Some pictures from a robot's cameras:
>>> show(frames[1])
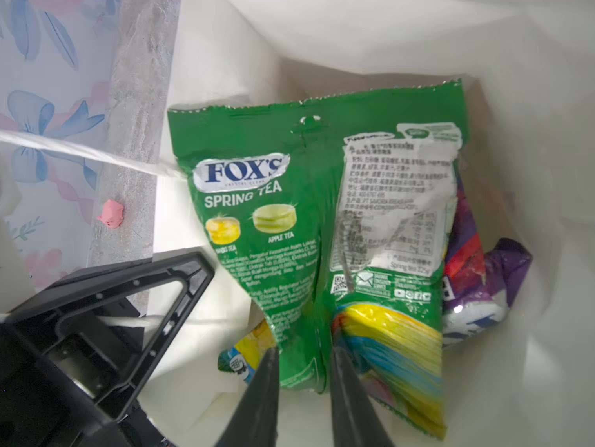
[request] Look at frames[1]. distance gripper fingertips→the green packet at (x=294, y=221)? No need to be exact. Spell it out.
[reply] two inches
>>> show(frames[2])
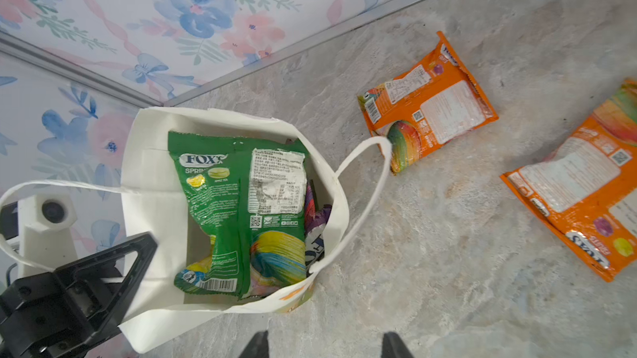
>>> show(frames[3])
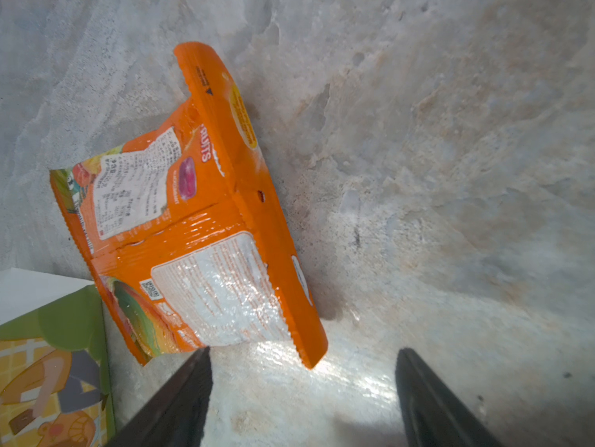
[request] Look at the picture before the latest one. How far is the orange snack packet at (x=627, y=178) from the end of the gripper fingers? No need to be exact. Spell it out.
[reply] thirteen inches
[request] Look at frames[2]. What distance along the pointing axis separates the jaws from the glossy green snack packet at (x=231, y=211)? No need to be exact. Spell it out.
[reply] six inches
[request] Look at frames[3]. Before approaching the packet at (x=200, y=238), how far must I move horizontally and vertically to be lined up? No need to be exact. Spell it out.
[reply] two inches left / one inch up
